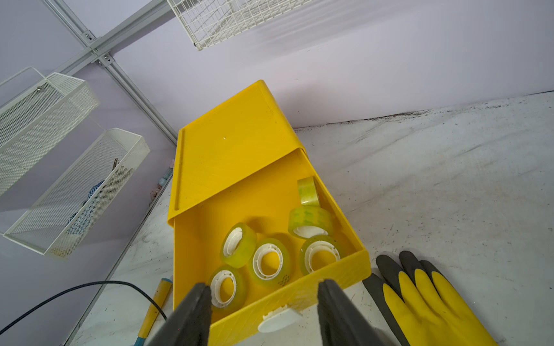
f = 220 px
the white tab handle at pixel [278, 319] distance to camera (millimetres) ... 183
more remote of the spot at [333, 176] and the spot at [206, 316] ... spot at [333, 176]
the spot at [357, 172] z-depth (millimetres) ... 468
